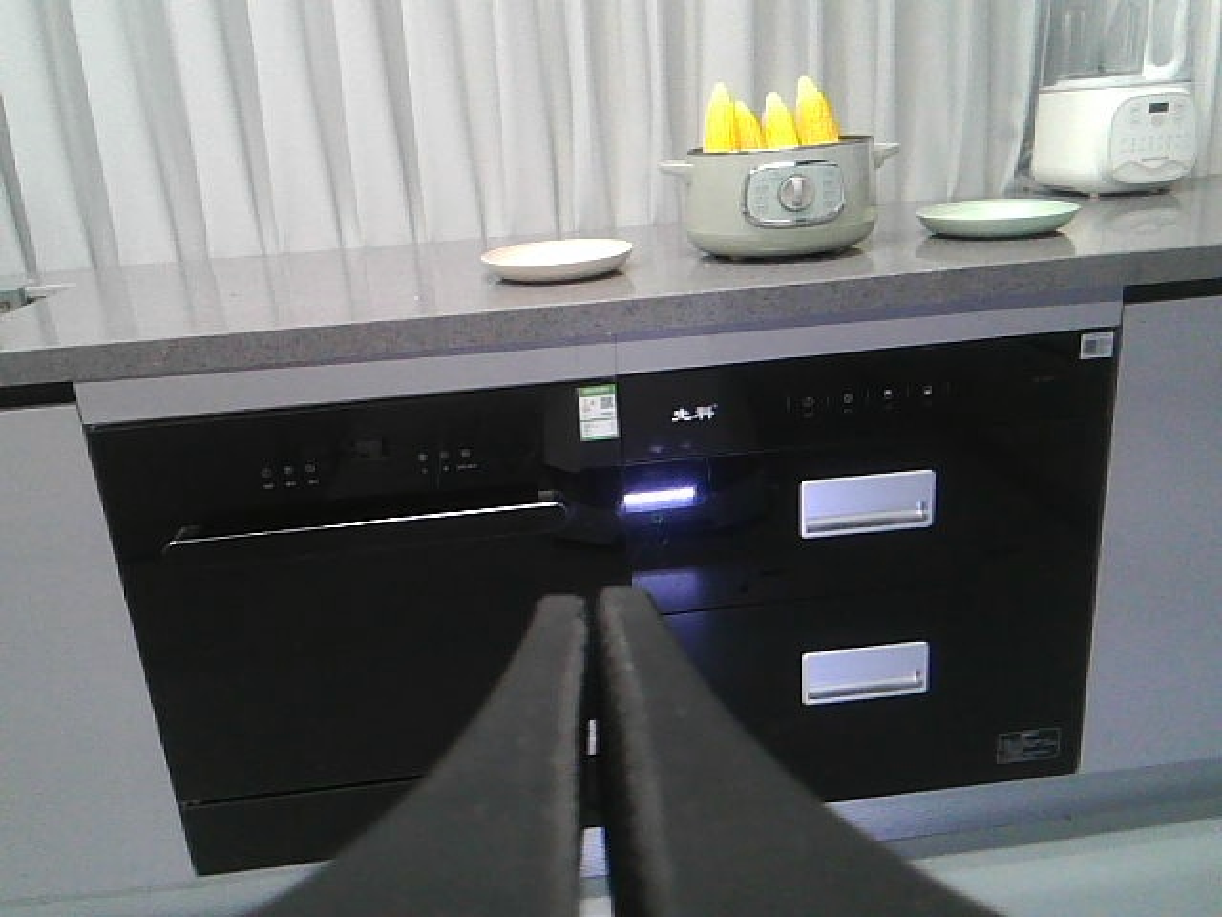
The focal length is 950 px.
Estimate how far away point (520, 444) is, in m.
1.079
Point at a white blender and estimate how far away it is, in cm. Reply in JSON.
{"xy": [1114, 104], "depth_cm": 141.6}
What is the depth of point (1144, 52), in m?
1.459
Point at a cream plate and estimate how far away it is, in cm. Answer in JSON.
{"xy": [1003, 218], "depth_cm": 116.0}
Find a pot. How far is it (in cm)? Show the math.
Position in the image: (795, 199)
Opposite edges: (778, 150), (787, 254)
Size in the image = sqrt((787 - 778)^2 + (254 - 150)^2) = 104 px
Actual size: about 12.1 cm
Distance from the camera = focal length * actual size / size in the image = 950 * 12.1 / 104 = 110.5 cm
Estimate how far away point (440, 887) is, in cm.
6.1
